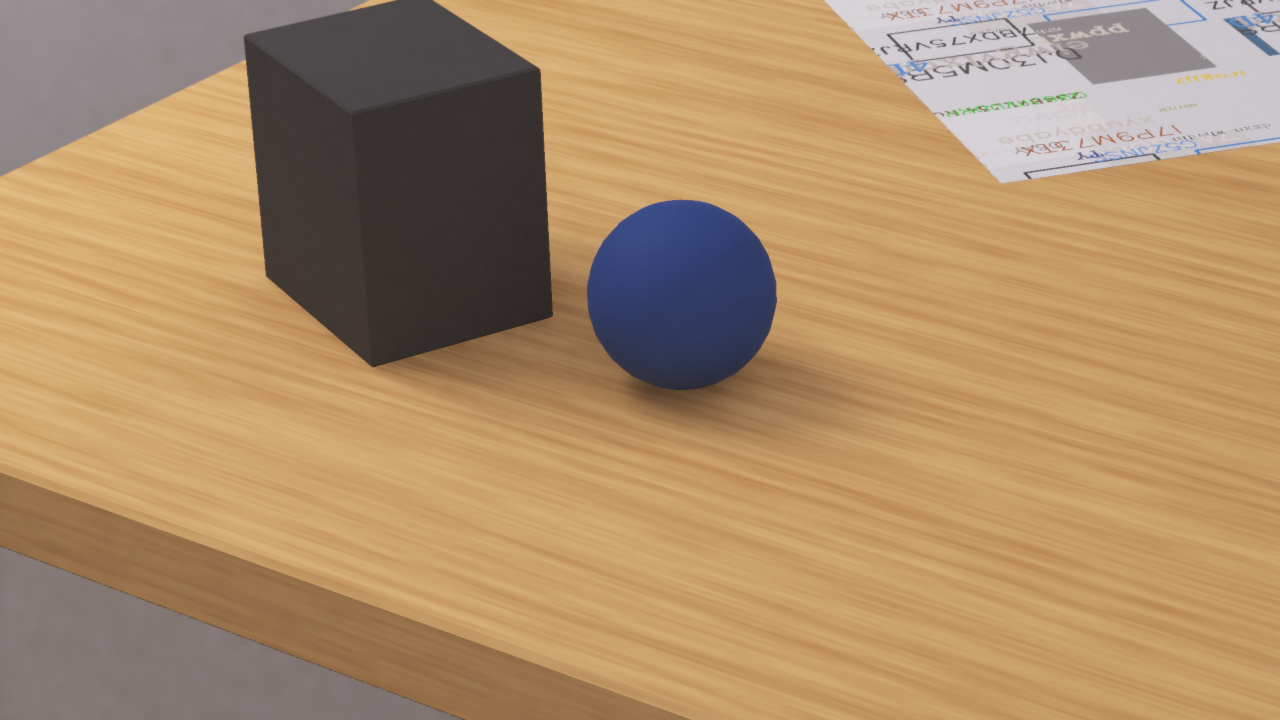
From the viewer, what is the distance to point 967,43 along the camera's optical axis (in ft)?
4.074

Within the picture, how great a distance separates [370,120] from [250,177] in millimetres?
178

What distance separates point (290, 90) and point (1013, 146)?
274 millimetres

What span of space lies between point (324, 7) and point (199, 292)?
2.071 feet

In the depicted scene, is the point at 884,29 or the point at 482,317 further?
the point at 884,29

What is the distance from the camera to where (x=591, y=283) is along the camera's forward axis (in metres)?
0.982

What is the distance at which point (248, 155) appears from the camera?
1169 millimetres

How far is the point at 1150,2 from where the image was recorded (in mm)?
1274

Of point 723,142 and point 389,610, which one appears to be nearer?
point 389,610

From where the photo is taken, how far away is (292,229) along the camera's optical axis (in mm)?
1045

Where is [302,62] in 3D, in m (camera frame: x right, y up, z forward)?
(-0.103, 0.091, 1.016)

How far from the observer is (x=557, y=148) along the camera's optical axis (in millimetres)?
1166

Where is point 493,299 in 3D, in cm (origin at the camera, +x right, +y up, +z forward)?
(-4.5, 1.9, 103.0)

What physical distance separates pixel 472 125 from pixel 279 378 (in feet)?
0.320

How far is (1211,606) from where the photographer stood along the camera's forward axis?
0.875 metres

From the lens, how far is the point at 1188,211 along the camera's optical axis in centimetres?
110.0

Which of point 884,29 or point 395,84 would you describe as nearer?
point 395,84
